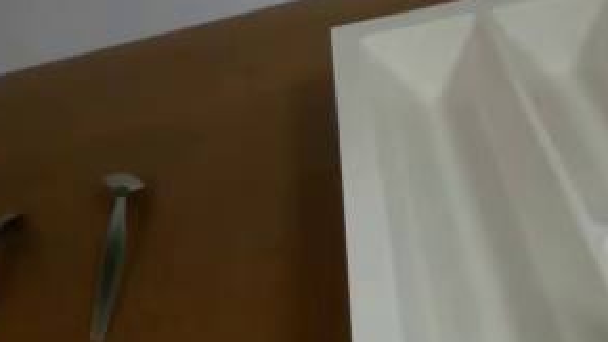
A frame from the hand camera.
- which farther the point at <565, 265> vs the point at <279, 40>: The point at <279, 40>
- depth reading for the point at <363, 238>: 29 cm
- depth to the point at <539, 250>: 31 cm
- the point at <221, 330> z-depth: 33 cm
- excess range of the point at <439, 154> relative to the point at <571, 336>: 13 cm
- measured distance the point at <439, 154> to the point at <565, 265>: 13 cm
